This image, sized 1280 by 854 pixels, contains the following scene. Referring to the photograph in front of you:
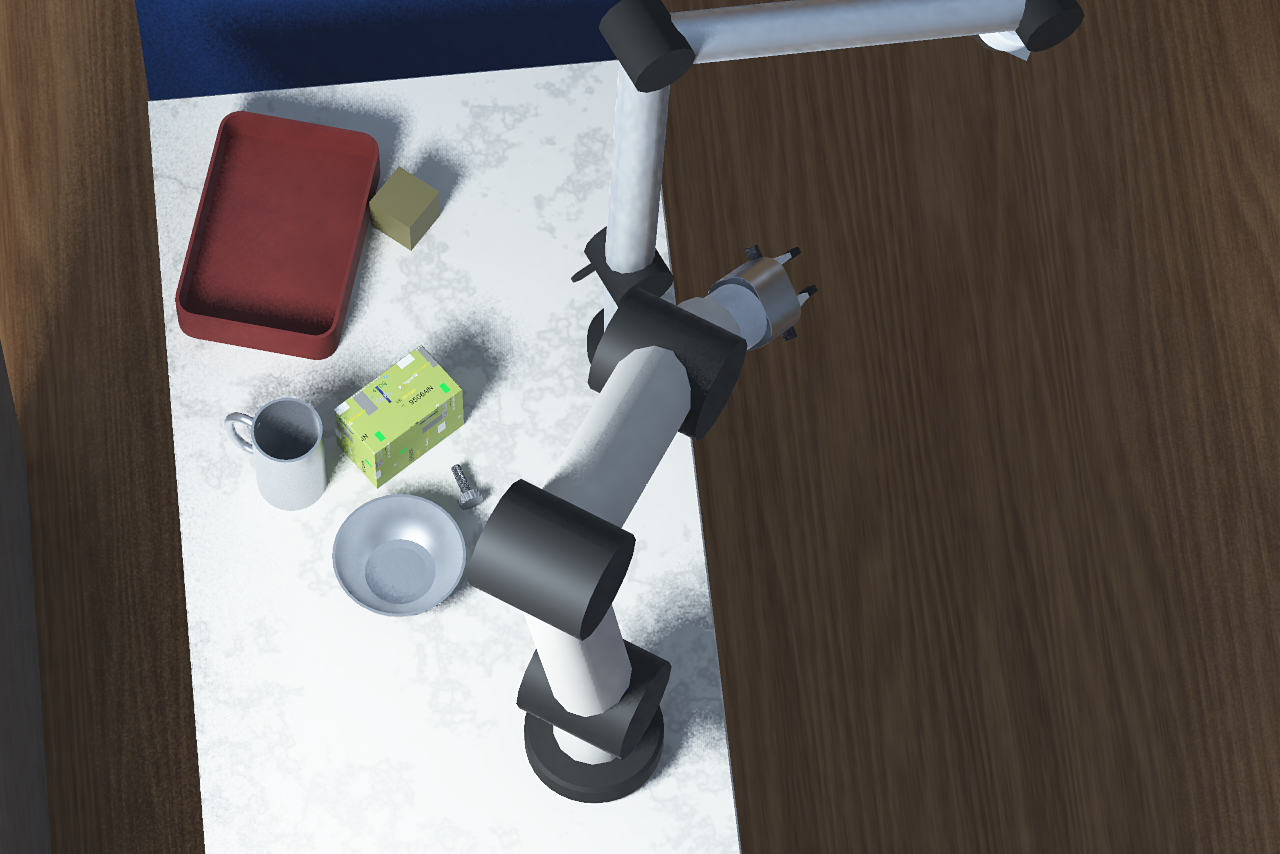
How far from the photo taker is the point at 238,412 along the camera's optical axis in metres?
5.59

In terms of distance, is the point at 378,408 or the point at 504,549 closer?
the point at 504,549

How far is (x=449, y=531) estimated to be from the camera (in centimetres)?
560.5

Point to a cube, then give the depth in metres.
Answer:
[405, 208], 5.736 metres

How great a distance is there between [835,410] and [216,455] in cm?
115.8

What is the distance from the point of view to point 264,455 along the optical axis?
5.55m

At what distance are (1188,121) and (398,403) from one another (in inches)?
59.99

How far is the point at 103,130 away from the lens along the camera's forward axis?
678.4 cm

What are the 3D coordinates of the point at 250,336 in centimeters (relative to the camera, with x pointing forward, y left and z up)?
(569.9, 38.8, 9.0)

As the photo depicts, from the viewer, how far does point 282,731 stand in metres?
5.55

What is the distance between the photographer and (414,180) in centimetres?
575.0

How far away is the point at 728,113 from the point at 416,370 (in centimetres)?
126.0

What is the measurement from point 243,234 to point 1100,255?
4.378 feet

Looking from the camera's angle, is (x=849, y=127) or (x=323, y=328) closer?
(x=323, y=328)

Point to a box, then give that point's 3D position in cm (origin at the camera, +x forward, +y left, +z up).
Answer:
[399,416], at (560.2, 23.5, 1.0)

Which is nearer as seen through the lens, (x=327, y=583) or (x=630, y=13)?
(x=630, y=13)

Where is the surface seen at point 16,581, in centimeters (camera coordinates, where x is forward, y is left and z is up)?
(621.1, 67.6, -16.8)

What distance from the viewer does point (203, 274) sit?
5.76 metres

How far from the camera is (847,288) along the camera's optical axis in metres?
6.70
